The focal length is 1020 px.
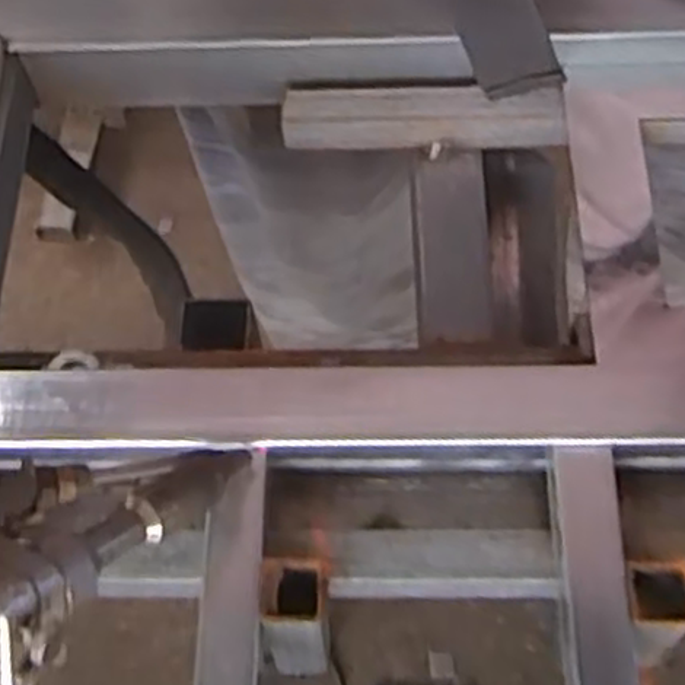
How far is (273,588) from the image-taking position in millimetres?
330

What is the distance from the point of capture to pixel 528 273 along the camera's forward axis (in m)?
0.492

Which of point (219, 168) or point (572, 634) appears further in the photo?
point (219, 168)

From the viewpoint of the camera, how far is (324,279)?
0.754 metres

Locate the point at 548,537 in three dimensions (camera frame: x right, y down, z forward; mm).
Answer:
(73, 68, 358)

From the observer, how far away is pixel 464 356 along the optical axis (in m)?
0.405

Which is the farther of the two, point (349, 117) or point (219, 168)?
point (219, 168)

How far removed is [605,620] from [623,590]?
0.042 ft

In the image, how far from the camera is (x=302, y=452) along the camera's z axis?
0.366 meters

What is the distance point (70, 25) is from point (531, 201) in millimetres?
231

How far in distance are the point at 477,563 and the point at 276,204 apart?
15.11 inches

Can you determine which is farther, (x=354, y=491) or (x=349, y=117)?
(x=349, y=117)

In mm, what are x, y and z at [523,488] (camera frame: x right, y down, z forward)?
(69, 55, 385)

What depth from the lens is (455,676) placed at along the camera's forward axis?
1.046 metres

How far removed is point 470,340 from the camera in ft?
1.329

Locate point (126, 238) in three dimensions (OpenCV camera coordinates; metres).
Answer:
(-0.185, -0.089, 0.869)

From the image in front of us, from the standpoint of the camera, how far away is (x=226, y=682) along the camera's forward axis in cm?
32.0

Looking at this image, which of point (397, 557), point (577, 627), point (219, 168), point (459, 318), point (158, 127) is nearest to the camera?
point (577, 627)

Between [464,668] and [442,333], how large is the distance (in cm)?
73.3

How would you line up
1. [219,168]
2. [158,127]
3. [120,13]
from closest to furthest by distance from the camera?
[120,13]
[219,168]
[158,127]

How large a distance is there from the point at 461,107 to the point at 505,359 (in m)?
0.112

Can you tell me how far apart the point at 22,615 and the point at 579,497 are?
0.614 ft

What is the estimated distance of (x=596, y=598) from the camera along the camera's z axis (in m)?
0.325
